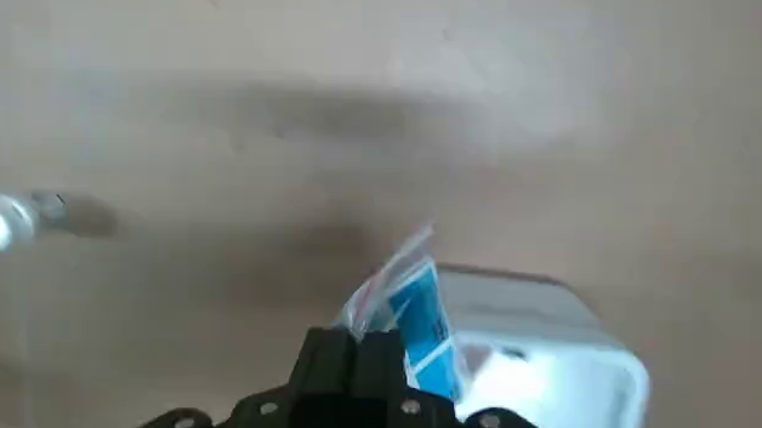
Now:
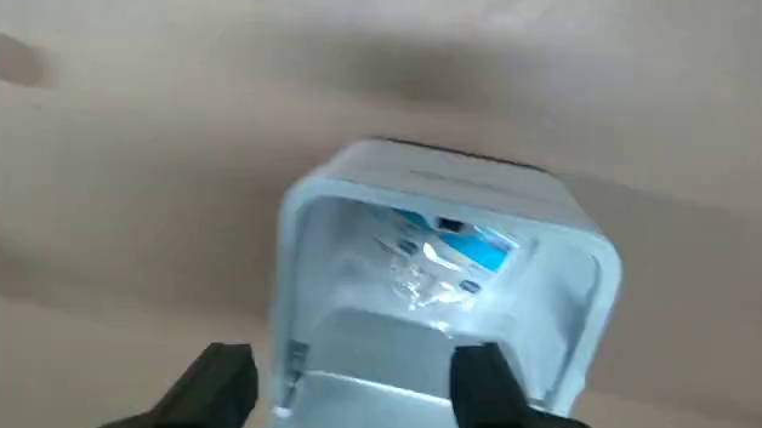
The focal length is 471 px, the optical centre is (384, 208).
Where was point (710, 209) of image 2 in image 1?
[710, 337]
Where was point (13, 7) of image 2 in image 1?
[148, 217]
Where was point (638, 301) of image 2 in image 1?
[667, 411]
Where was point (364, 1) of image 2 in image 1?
[448, 206]
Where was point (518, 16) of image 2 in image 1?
[563, 213]
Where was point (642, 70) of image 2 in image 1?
[652, 245]
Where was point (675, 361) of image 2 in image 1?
out of view
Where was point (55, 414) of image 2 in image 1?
out of view
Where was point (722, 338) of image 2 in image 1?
out of view
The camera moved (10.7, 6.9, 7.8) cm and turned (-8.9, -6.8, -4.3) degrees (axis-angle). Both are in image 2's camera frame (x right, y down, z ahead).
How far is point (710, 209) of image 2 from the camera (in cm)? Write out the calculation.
Same point in image 1: (710, 337)
Lens distortion: small
Corrected for the turn = (710, 337) rotated by (8.9, 6.8, 4.3) degrees = (777, 297)
Disparity in y = 297 − 209 = 88 px
Pixels from centre = 297 − 208 = 89 px
Depth = (focal length × move down − pixels from centre × move ahead) / disparity = (471 × 6.9 − 89 × 7.8) / 88 = (3249.9 − 694.2) / 88 = 2555.7 / 88 = 29.0 cm
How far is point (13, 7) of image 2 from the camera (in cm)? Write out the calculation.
Same point in image 1: (148, 217)
Lens distortion: small
Corrected for the turn = (148, 217) rotated by (8.9, 6.8, 4.3) degrees = (215, 130)
Disparity in x = 215 − 13 = 202 px
Pixels from centre = 215 − 384 = -169 px
Depth = (focal length × move right − pixels from centre × move ahead) / disparity = (471 × 10.7 − (-169) × 7.8) / 202 = (5039.7 − (-1318.2)) / 202 = 6357.9 / 202 = 31.5 cm
